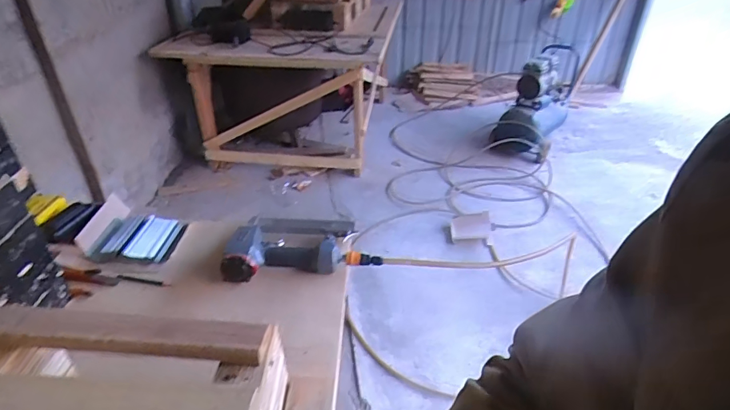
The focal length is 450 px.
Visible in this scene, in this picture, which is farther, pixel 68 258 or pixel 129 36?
pixel 129 36

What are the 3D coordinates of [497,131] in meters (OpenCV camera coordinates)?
(0.609, -0.337, 2.067)

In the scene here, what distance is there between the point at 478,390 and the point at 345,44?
4.880 feet

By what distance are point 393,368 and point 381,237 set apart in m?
0.588

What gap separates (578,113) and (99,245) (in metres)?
2.404

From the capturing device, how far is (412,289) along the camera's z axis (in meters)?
1.491

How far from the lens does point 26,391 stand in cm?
44.5

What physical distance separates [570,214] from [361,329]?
1018 mm

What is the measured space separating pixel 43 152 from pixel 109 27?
1.563ft

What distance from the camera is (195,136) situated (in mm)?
2007

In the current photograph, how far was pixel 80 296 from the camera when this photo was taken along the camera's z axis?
0.736 m

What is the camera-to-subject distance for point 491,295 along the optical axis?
1.507m

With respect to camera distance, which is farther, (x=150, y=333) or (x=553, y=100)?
(x=553, y=100)

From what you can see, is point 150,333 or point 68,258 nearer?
point 150,333

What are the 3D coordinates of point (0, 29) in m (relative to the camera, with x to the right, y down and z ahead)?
(-0.924, -0.444, 1.141)

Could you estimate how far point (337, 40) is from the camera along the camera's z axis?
1646 mm

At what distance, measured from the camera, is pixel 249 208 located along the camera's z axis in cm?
196.8

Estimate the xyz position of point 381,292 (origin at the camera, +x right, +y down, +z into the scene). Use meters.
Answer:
(0.055, 0.299, 1.533)

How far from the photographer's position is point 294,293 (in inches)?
30.32

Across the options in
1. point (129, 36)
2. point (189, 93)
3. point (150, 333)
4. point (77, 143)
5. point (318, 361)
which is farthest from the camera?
point (189, 93)

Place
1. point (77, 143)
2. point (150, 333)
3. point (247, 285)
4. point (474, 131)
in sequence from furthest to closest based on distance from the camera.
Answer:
point (474, 131)
point (77, 143)
point (247, 285)
point (150, 333)

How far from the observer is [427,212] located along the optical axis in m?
1.842

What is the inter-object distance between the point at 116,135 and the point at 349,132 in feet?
3.407
